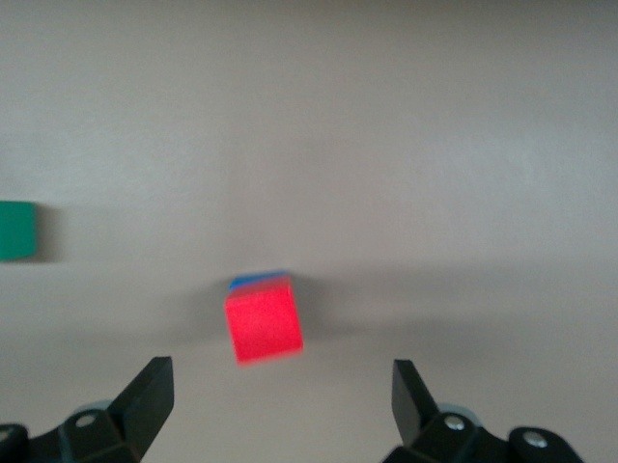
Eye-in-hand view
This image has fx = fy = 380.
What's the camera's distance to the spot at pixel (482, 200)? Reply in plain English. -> Looking through the camera, the spot at pixel (482, 200) is about 37.2cm away.
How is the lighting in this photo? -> Rather dim, with soft shadows.
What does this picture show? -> It shows a plain pale surface with a few coloured blocks on it, seen from between two black gripper fingers.
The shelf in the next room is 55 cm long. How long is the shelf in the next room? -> The shelf in the next room is 55 cm long.
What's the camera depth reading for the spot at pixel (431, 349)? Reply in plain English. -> The spot at pixel (431, 349) lies at roughly 37.5cm from the camera.
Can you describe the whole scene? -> A red block sits near the middle of a plain greyish surface, with a blue piece showing just behind its top edge. A green block is partly cut off at the left edge of the picture. Two black gripper fingers with metal screws reach in from the bottom corners.
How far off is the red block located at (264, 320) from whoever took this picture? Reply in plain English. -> Along the camera's viewing axis, the red block located at (264, 320) is 26.7cm out.
